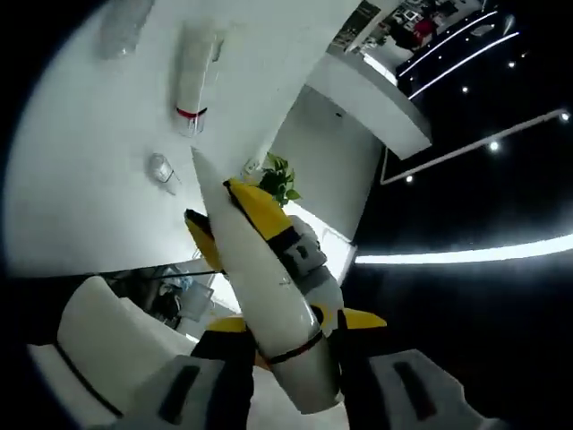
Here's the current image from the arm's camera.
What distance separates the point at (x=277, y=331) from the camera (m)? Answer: 0.07
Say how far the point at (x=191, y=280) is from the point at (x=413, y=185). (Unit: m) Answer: 3.21
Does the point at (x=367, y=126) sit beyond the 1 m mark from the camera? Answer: yes
